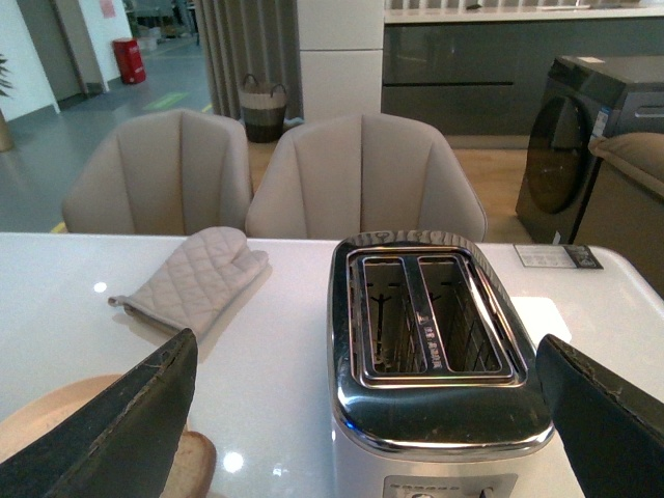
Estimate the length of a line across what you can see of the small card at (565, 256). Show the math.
Physical size ≈ 13.5 cm
Opposite edges: (519, 256), (593, 256)
Size in pixels = 593 - 519 = 74 px
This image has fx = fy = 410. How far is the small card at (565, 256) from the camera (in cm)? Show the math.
Depth = focal length · physical size / size in pixels = 410 · 13.5 / 74 = 74.8 cm
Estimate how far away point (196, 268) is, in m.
0.67
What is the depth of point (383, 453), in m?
0.25
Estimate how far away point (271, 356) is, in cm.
55.2
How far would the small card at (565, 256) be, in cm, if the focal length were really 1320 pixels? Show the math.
Depth = focal length · physical size / size in pixels = 1320 · 13.5 / 74 = 240.8 cm
